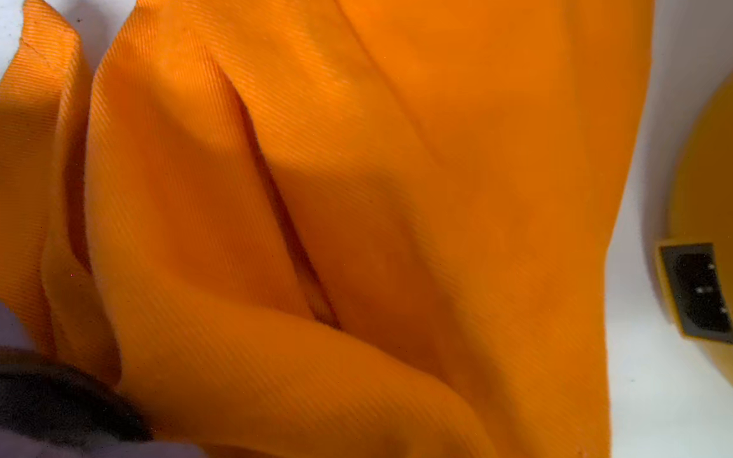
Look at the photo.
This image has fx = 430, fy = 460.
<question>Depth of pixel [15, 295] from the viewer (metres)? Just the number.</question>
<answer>0.129</answer>
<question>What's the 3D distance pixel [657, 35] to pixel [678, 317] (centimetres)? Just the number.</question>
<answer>10.4</answer>
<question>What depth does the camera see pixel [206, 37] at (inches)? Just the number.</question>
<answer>5.2</answer>
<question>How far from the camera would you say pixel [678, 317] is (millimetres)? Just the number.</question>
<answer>175</answer>
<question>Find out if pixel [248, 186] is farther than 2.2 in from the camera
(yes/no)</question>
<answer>yes</answer>
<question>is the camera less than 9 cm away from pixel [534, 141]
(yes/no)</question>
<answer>no</answer>
